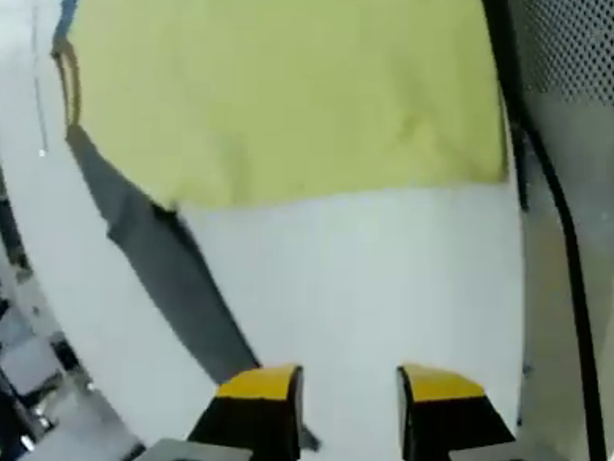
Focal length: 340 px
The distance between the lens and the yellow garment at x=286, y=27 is 6.3 inches.
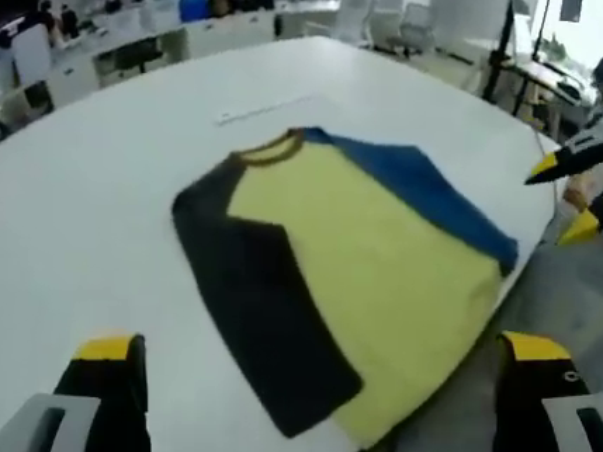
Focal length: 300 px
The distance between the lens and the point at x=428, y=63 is 139.0 inches.
